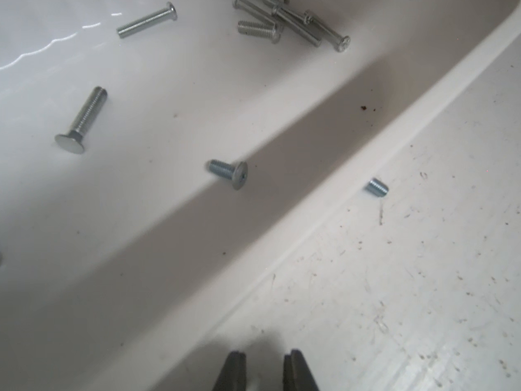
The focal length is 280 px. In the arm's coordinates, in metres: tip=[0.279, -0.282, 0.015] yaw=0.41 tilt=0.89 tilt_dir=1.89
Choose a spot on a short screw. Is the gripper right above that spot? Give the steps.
Short screw: pixel (341, 42)
Where the gripper would land: (265, 359)
Error right in the image ≈ 0.043 m
Error up in the image ≈ 0.149 m
Image right, in the arm's axes = (cos(yaw), sin(yaw)) = (cos(0.41), sin(0.41)) = (0.917, 0.399)
Image up, in the arm's axes = (-sin(yaw), cos(yaw)) = (-0.399, 0.917)
Move = error right × image right + error up × image up = 0.043 × (0.917, 0.399) + 0.149 × (-0.399, 0.917) = (-0.020, 0.154) m
New position = tip + move = (0.279, -0.282) + (-0.020, 0.154) = (0.259, -0.128) m
Distance to move = √((-0.020)² + 0.154²) = 0.155 m
Lined up (within 0.02 m)? 0.155 ≥ 0.02, so no
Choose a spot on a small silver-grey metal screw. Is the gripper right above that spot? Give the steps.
Small silver-grey metal screw: pixel (69, 141)
Where the gripper would land: (265, 359)
Error right in the image ≈ -0.084 m
Error up in the image ≈ 0.079 m
Image right, in the arm's axes = (cos(yaw), sin(yaw)) = (cos(0.41), sin(0.41)) = (0.917, 0.399)
Image up, in the arm's axes = (-sin(yaw), cos(yaw)) = (-0.399, 0.917)
Move = error right × image right + error up × image up = -0.084 × (0.917, 0.399) + 0.079 × (-0.399, 0.917) = (-0.109, 0.039) m
New position = tip + move = (0.279, -0.282) + (-0.109, 0.039) = (0.170, -0.243) m
Distance to move = √((-0.109)² + 0.039²) = 0.116 m
Lined up (within 0.02 m)? 0.116 ≥ 0.02, so no
